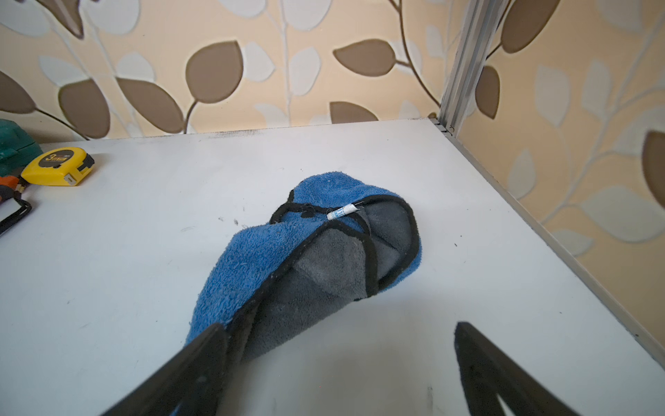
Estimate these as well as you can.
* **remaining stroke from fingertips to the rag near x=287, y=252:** 0.08 m.
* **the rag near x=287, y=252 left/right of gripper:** Left.
